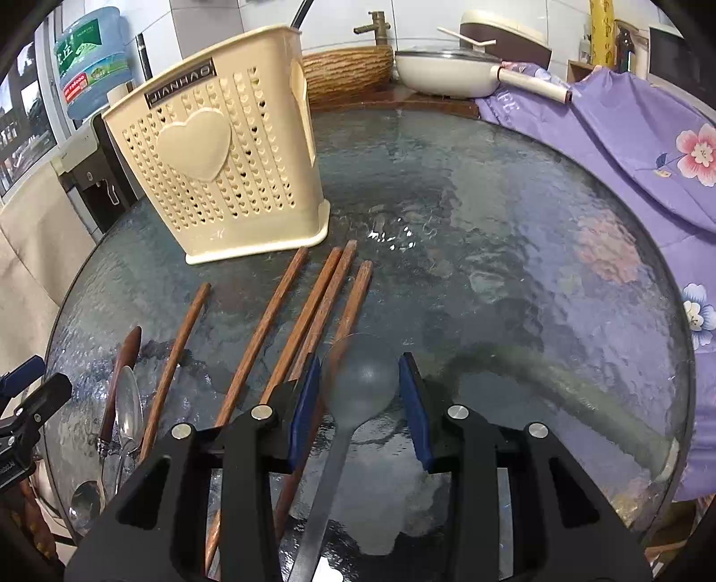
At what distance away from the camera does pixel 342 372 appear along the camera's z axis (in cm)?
12.7

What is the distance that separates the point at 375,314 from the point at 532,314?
0.10m

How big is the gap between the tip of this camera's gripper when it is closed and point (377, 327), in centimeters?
3.0

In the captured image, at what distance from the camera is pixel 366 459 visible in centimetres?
10.7

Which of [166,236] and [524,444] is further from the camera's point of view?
[166,236]

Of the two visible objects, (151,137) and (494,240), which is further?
(494,240)

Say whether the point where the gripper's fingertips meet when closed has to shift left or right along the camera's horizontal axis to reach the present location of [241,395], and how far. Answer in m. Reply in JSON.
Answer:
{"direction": "left", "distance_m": 0.065}

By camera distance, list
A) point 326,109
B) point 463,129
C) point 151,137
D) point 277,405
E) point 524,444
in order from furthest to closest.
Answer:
point 326,109
point 463,129
point 151,137
point 277,405
point 524,444

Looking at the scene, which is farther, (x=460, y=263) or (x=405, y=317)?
(x=460, y=263)

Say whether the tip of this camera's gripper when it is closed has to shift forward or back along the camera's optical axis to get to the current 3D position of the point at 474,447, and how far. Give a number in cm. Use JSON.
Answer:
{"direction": "back", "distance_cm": 7.0}

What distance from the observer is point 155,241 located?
0.26 meters

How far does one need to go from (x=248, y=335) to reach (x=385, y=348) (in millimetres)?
85

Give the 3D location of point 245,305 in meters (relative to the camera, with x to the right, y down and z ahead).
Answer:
(-0.076, 0.011, 0.176)

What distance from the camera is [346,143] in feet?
1.15

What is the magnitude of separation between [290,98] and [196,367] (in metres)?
0.17

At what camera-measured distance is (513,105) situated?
0.46m

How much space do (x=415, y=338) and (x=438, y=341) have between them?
0.01 m

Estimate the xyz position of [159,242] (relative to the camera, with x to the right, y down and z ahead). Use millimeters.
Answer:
(-228, -53, 255)

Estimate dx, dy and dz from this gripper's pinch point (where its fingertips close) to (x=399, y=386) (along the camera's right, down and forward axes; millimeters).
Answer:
(19, 9, -7)

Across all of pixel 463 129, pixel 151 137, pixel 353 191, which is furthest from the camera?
pixel 463 129

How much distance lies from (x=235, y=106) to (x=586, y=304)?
25.2 cm

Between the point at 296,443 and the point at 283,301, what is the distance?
4.52 inches

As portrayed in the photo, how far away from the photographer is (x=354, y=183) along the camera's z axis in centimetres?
26.5

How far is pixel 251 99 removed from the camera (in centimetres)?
11.7

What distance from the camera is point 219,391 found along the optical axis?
0.14 meters

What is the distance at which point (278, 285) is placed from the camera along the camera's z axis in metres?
0.18

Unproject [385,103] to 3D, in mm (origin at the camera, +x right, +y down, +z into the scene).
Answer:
(65, -426, 528)
